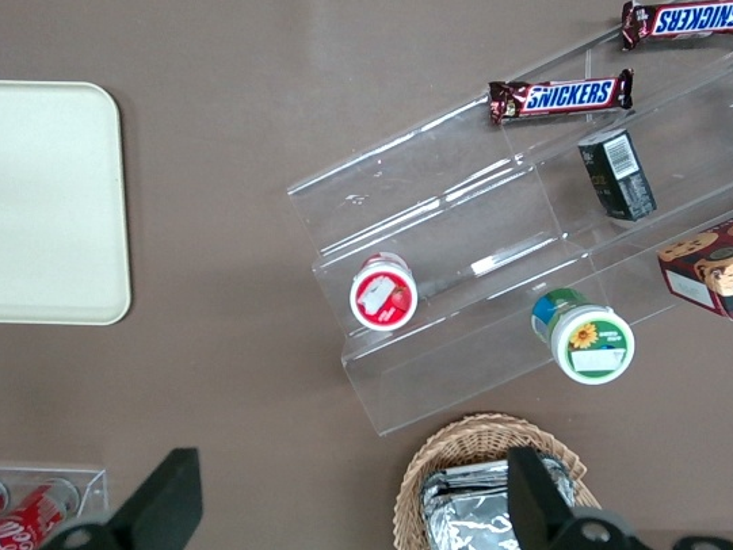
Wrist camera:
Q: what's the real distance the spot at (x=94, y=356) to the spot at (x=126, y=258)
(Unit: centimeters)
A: 12.3 centimeters.
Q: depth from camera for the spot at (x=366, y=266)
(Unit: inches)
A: 16.8 inches.
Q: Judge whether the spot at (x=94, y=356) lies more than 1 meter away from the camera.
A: No.
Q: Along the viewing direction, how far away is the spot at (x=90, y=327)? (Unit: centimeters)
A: 61.7 centimeters.
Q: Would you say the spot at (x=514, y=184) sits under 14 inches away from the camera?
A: No.
